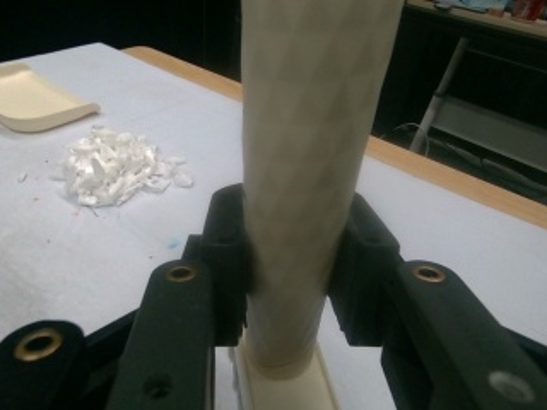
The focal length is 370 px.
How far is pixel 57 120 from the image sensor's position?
0.416 metres

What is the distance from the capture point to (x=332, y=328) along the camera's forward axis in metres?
0.270

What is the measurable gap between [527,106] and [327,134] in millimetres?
1700

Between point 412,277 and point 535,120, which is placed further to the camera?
point 535,120

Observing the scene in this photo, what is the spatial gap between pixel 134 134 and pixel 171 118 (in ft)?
0.202

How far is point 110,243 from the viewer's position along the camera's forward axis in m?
0.298

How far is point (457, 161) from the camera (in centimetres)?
175.7

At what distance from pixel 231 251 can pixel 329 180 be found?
25 mm

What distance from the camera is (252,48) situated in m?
0.060

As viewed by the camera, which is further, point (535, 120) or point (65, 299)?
point (535, 120)

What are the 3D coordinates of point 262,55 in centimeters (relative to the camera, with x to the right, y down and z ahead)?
(-0.2, -2.4, 5.9)

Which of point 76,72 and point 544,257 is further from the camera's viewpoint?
point 76,72

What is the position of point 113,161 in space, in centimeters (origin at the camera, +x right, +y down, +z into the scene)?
(-15.5, -4.2, 35.2)

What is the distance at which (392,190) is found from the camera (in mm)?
420

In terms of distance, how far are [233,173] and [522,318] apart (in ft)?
0.946

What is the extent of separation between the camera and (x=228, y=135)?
463 millimetres

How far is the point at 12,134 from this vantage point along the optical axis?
0.398 meters
